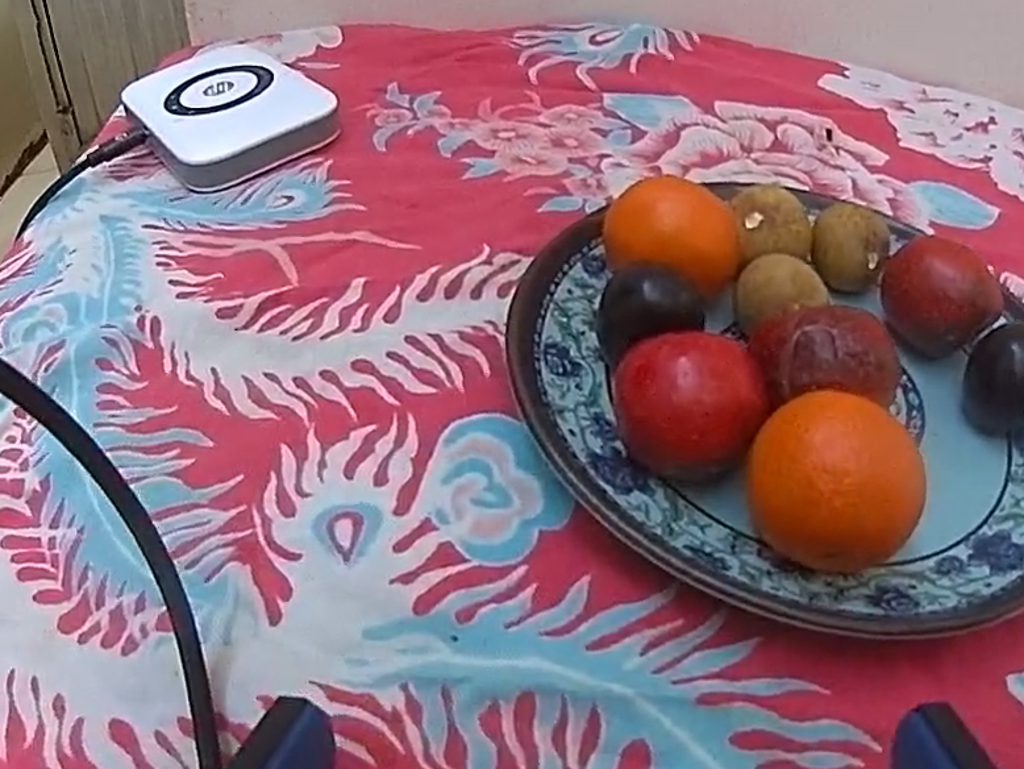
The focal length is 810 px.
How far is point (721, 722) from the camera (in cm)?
13.9
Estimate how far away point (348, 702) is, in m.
0.134
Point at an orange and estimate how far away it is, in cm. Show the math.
Position in the image: (836, 478)
Edges: (836, 391), (836, 572)
Apparent size = 572 - 391 = 181 px
Physical size: about 3.3 cm
Depth = focal length * physical size / apparent size = 810 * 3.3 / 181 = 14.8 cm
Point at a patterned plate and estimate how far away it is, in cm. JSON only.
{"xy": [1011, 514], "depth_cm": 17.1}
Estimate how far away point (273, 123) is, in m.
0.229
